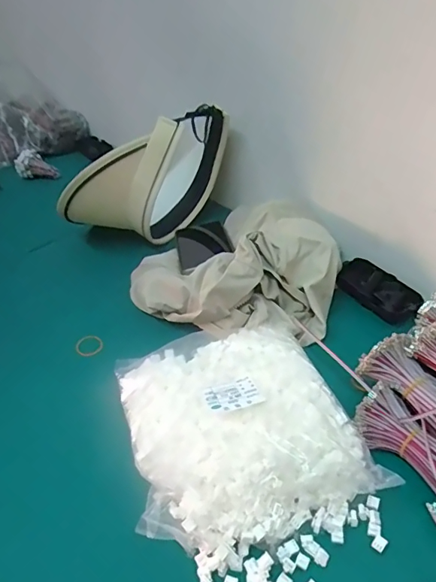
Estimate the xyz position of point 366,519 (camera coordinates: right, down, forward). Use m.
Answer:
(0.120, 0.184, 0.371)

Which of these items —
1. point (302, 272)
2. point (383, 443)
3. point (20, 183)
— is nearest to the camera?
point (383, 443)

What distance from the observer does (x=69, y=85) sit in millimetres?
1028

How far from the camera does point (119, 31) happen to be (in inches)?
41.29

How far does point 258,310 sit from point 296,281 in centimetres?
6.2

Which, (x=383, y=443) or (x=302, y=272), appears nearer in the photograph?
(x=383, y=443)

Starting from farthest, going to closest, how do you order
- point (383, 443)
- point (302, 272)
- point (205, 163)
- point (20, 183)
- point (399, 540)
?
point (20, 183)
point (205, 163)
point (302, 272)
point (383, 443)
point (399, 540)

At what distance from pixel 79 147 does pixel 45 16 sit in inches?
10.33

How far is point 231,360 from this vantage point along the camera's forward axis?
1.485ft

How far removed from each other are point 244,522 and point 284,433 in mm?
75

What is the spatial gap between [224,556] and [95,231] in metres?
0.553

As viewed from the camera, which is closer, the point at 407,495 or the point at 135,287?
the point at 407,495

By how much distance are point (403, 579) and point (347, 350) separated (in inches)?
9.15

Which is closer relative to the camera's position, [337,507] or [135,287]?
[337,507]

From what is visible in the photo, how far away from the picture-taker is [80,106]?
1.053m

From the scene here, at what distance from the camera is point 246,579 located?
34.2cm

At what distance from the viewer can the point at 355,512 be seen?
1.226 feet

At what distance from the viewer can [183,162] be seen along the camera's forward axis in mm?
717

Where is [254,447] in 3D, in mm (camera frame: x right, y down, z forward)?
(29, 125, 367)

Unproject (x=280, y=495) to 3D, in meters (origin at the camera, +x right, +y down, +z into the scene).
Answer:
(0.049, 0.162, 0.364)

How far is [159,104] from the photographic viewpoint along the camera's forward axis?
3.937ft

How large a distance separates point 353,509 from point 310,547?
0.049m

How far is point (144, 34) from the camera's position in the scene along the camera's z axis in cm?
109.0
